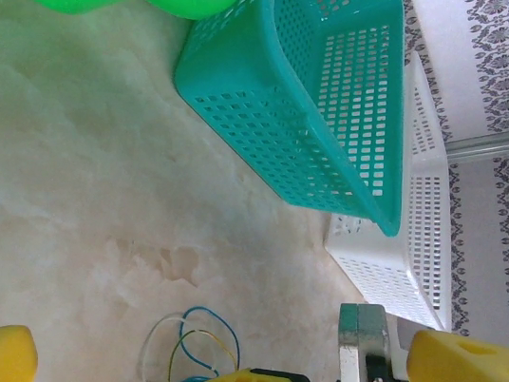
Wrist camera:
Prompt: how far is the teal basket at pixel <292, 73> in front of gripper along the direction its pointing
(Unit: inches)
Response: 5.6 in ahead.

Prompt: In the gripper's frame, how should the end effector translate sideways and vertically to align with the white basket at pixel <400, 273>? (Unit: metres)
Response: The gripper should go 0.193 m right and 0.163 m down.

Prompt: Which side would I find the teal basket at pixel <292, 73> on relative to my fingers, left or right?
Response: Right, as far as I can tell.

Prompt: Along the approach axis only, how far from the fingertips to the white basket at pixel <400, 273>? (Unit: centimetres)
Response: 26.0 cm in the pointing direction.

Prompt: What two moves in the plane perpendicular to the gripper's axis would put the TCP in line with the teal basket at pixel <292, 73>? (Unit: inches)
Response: To line the gripper up with the teal basket at pixel <292, 73> in its own frame, it should move 1.5 in right and 2.0 in up.

